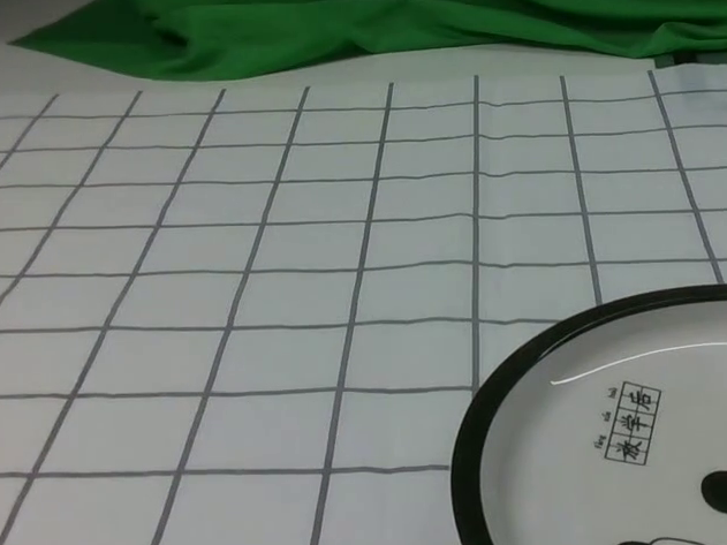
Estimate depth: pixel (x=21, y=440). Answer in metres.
0.352
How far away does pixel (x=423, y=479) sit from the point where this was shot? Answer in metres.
0.316
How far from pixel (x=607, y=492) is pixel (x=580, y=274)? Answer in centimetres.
12.6
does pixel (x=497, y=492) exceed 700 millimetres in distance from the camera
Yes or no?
No
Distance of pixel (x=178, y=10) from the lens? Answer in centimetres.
63.0
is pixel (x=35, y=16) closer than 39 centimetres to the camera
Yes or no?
No
